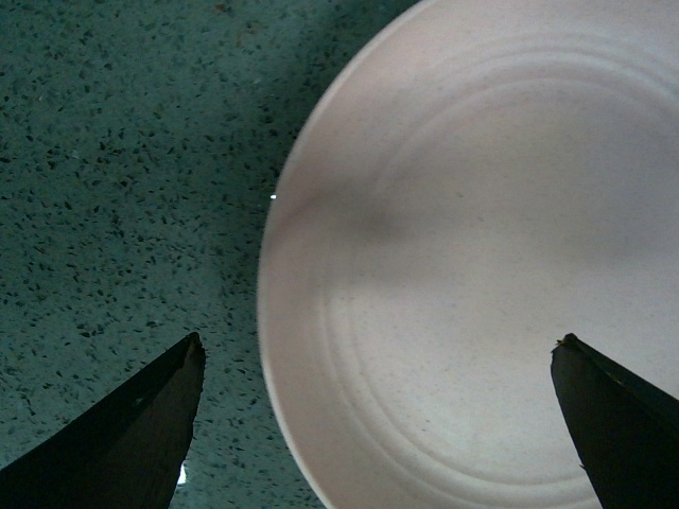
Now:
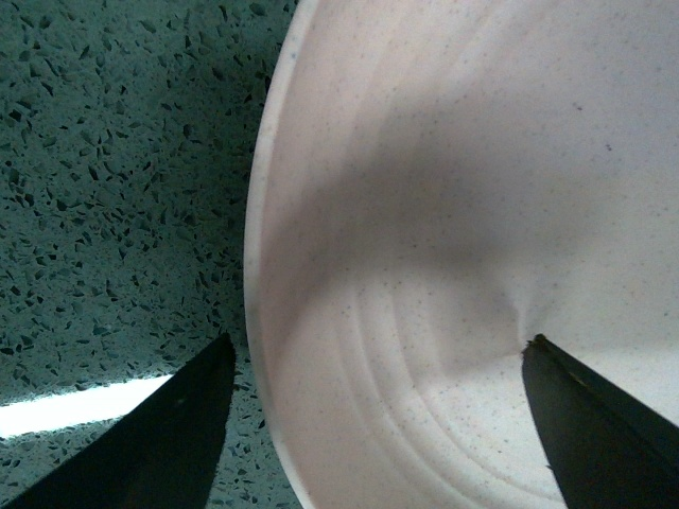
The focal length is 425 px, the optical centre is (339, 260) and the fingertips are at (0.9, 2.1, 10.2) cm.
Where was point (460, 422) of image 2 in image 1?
[394, 404]
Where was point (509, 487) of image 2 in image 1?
[432, 460]
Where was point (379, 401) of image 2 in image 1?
[336, 381]
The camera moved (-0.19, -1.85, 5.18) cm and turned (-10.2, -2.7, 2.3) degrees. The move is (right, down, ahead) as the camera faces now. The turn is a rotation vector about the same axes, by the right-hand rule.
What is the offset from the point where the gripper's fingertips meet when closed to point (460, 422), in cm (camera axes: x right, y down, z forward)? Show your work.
Match in image 1: (394, 404)
Lens distortion: small
Corrected for the turn = (394, 404) rotated by (10.2, 2.7, -2.3) degrees = (416, 322)
Shift in y = 322 - 422 = -100 px
Pixels from centre = 322 - 260 = 62 px
Depth = (focal length * move down - pixels from centre * move ahead) / shift = (425 * (-1.85) - 62 * 5.18) / (-100) = (-786.25 - 321.16) / (-100) = -1107.41 / (-100) = 11.1 cm
Right of the camera = (x - centre x) * depth / focal length = (460 - 339) * 11.1 / 425 = 3.2 cm
Down from the camera = (y - centre y) * depth / focal length = (422 - 260) * 11.1 / 425 = 4.2 cm
Offset = (right, down, depth) - fingertips = (3.2, 4.2, 11.1) - (0.9, 2.1, 10.2) = (2.3, 2.1, 0.9) cm
Is that point where the fingertips would close? no
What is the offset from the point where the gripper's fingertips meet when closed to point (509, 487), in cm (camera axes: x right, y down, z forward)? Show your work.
Match in image 1: (432, 460)
Lens distortion: small
Corrected for the turn = (432, 460) rotated by (10.2, 2.7, -2.3) degrees = (453, 372)
Shift in y = 372 - 487 = -115 px
Pixels from centre = 372 - 260 = 112 px
Depth = (focal length * move down - pixels from centre * move ahead) / shift = (425 * (-1.85) - 112 * 5.18) / (-115) = (-786.25 - 580.16) / (-115) = -1366.41 / (-115) = 11.9 cm
Right of the camera = (x - centre x) * depth / focal length = (509 - 339) * 11.9 / 425 = 4.8 cm
Down from the camera = (y - centre y) * depth / focal length = (487 - 260) * 11.9 / 425 = 6.4 cm
Offset = (right, down, depth) - fingertips = (4.8, 6.4, 11.9) - (0.9, 2.1, 10.2) = (3.9, 4.3, 1.7) cm
Is that point where the fingertips would close? no
